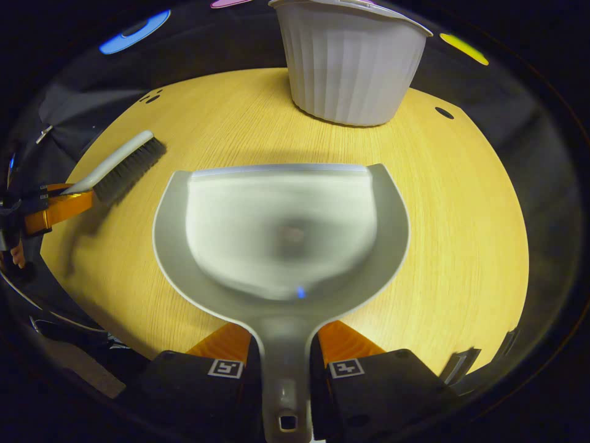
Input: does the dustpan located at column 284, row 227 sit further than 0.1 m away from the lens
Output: yes
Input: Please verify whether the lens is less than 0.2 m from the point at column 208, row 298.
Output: yes
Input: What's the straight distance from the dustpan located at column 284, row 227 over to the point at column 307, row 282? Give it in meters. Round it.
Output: 0.06 m
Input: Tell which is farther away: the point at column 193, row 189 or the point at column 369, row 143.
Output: the point at column 369, row 143
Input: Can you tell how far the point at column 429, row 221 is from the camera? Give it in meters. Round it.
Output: 0.19 m
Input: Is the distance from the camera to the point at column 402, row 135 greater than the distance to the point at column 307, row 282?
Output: yes
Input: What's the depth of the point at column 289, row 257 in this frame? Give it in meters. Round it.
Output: 0.17 m
